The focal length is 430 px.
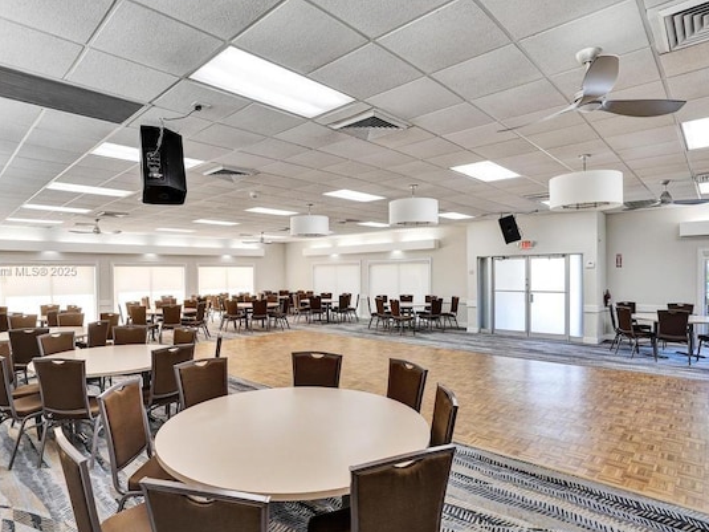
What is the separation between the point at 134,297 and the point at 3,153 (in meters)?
10.5

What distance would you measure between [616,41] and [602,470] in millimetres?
3179

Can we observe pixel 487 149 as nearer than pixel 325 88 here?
No

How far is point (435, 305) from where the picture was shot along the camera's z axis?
11825 millimetres

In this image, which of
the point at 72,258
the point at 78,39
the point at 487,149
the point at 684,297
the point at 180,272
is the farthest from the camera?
the point at 180,272

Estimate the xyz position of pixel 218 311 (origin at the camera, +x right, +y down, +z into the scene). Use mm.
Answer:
(-5166, 1702, 15897)

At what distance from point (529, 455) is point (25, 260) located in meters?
13.5

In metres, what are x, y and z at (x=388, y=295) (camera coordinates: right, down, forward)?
(1.21, 1.05, 15.55)

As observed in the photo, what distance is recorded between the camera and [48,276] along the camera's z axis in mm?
12288

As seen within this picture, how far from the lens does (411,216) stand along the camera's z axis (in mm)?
6164

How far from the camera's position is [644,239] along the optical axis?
10491 millimetres

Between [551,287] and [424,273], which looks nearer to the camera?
[551,287]

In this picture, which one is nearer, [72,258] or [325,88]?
[325,88]

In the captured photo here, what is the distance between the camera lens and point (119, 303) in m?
13.7

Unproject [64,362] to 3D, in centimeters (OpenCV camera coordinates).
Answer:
(-237, 79, 335)

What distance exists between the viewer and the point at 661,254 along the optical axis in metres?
10.3

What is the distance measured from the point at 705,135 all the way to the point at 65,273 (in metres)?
14.8

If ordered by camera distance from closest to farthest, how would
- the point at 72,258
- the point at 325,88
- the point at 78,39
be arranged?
the point at 78,39, the point at 325,88, the point at 72,258

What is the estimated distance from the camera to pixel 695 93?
371 centimetres

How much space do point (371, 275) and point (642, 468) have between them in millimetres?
12540

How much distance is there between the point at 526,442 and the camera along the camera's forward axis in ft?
13.6

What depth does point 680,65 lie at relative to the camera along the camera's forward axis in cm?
321

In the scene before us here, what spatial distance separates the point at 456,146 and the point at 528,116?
3.18 ft
